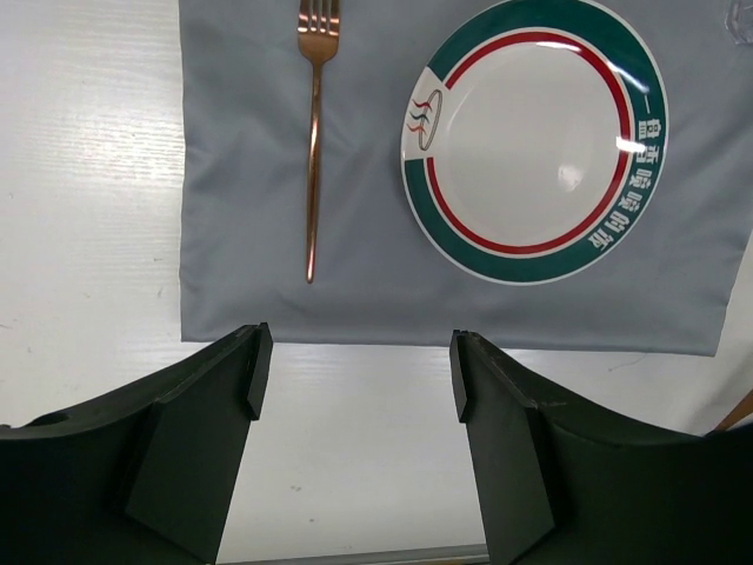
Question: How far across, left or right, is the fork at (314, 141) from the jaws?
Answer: 3.9cm left, approximately.

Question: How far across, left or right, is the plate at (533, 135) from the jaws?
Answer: 12.1cm right, approximately.

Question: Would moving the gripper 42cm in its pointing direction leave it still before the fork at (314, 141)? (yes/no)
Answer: no

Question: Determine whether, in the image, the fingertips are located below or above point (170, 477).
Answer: In the image, the fingertips are above point (170, 477).

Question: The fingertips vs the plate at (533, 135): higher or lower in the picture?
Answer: In the picture, the fingertips appear lower than the plate at (533, 135).

